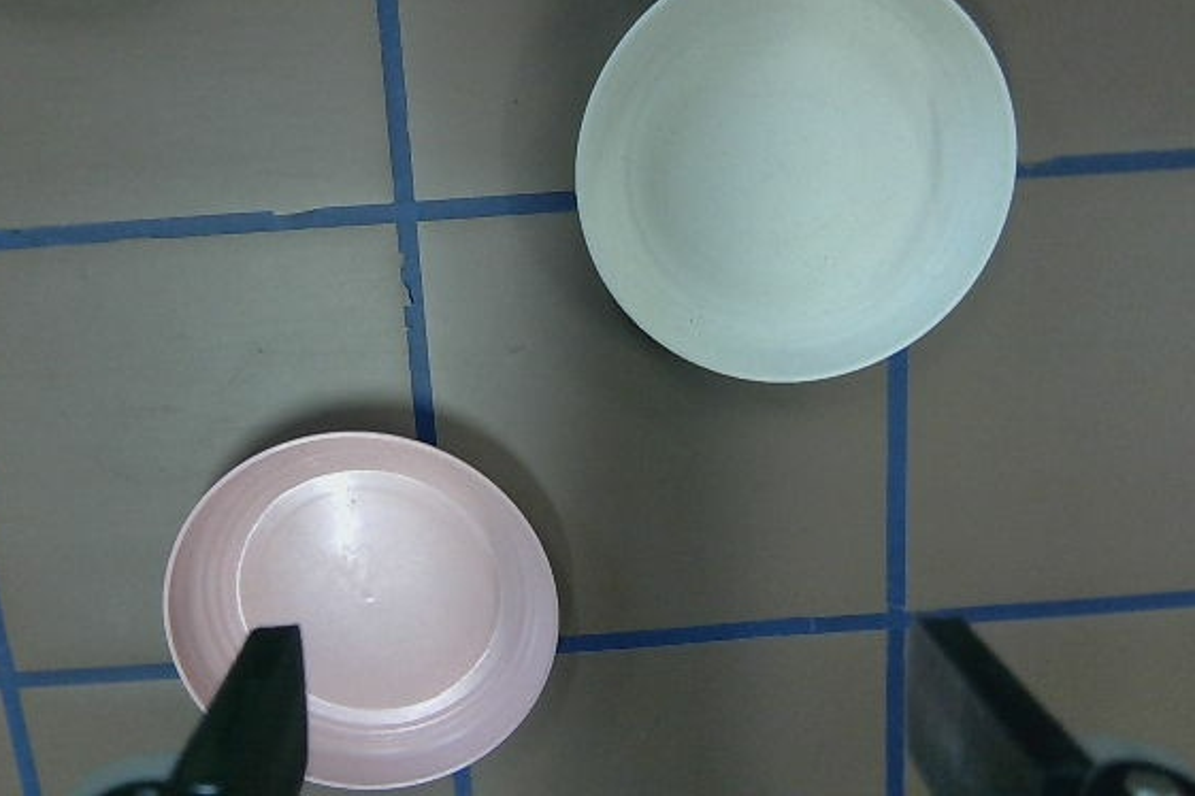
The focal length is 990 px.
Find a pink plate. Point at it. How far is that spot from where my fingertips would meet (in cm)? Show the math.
Where the fingertips would meet: at (599, 643), depth ≈ 16.0 cm
Pink plate: at (363, 539), depth ≈ 50.8 cm
Forward = object depth − fingertip depth = 50.8 − 16.0 = 34.8 cm
Right of the fingertips ≈ -9.5 cm
Down from the fingertips ≈ 7.1 cm
Distance = √(forward² + right² + down²) = √(34.8² + (-9.5)² + 7.1²) = 36.8 cm
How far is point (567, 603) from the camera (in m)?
0.52
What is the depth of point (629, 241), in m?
0.47
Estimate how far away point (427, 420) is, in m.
0.50
